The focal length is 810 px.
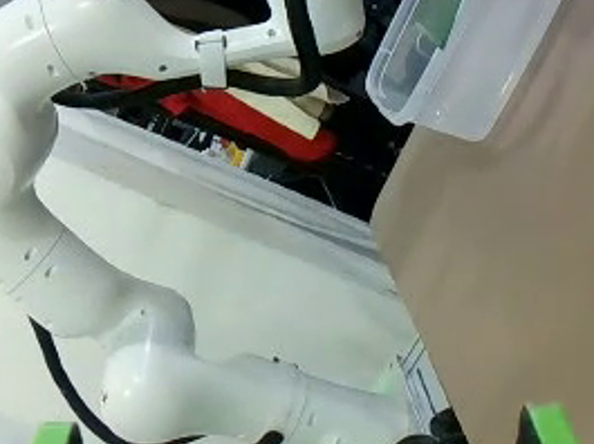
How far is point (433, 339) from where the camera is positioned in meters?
0.78

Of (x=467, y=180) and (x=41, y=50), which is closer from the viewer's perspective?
(x=41, y=50)

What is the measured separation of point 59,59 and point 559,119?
47.3cm

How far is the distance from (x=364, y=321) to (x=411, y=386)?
109.5 centimetres

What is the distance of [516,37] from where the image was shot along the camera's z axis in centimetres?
78.2

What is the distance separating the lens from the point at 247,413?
3.193 feet

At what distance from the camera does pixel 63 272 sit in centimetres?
88.2

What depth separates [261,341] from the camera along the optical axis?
7.066 feet

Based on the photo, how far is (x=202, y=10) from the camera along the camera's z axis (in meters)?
1.93

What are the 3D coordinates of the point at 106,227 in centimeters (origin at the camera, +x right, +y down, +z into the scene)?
(-48.4, 1.5, 202.4)

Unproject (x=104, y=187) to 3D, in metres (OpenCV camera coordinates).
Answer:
(-0.483, -0.086, 1.991)

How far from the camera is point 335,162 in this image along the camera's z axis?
2.39m

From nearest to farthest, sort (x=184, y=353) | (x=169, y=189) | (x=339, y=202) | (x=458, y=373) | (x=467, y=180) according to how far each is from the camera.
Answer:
1. (x=458, y=373)
2. (x=467, y=180)
3. (x=184, y=353)
4. (x=169, y=189)
5. (x=339, y=202)

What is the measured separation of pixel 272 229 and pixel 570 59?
151.0 cm

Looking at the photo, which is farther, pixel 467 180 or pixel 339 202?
pixel 339 202

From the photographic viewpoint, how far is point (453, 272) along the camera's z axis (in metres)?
0.79

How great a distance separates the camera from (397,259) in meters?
0.94

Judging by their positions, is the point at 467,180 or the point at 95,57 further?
the point at 467,180

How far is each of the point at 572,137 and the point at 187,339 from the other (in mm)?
538

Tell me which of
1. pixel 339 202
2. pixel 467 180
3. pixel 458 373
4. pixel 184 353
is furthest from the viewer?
pixel 339 202

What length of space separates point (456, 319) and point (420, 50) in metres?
0.35

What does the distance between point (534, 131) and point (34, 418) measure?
1.86 m

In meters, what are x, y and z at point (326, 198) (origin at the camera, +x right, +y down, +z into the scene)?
(0.094, -0.076, 2.616)
